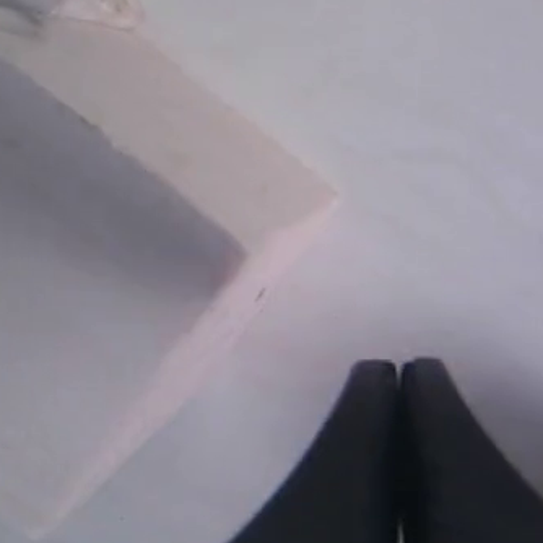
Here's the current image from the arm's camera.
Gripper pointing at the large cube seen at (86, 225) with under 4 centimetres of offset from its axis? Answer yes or no. -> No
The large cube seen at (86, 225): how far in front of the fingers, along the direction the hand points (cm)? Roughly is fine. -> 4 centimetres
